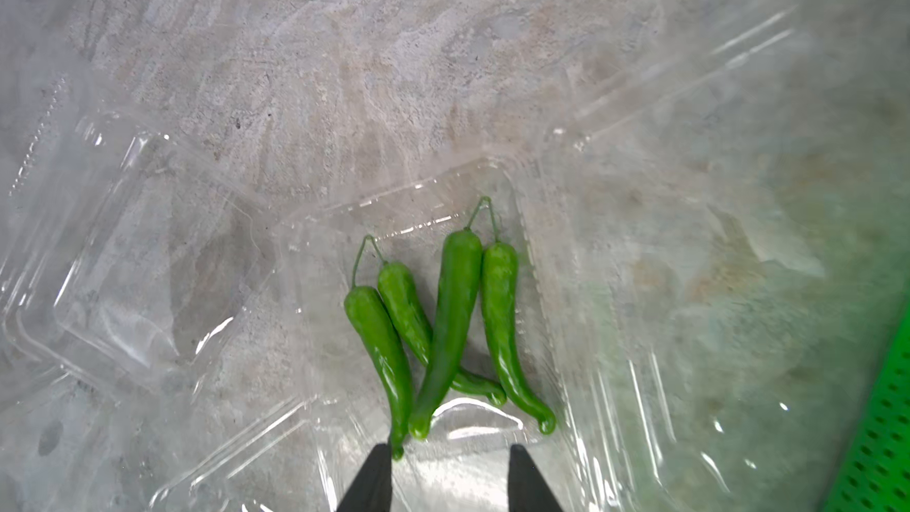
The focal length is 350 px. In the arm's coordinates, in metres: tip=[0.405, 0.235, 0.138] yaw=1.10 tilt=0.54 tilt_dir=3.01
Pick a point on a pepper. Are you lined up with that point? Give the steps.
Pepper: pixel (369, 317)
Going straight down, the gripper lands at: (497, 367)
Offset right in the image: about -0.074 m
Offset up in the image: about 0.025 m
Image right, in the arm's axes = (cos(yaw), sin(yaw)) = (cos(1.10), sin(1.10)) = (0.454, 0.891)
Image up, in the arm's axes = (-sin(yaw), cos(yaw)) = (-0.891, 0.454)
Move = offset right * image right + offset up * image up = -0.074 * (0.454, 0.891) + 0.025 * (-0.891, 0.454) = (-0.056, -0.055) m
Goal = tip + move = (0.405, 0.235) + (-0.056, -0.055) = (0.349, 0.180) m
Length of the move = sqrt((-0.056)^2 + (-0.055)^2) = 0.078 m
Lined up (within 0.02 m)? 0.078 >= 0.02, so no
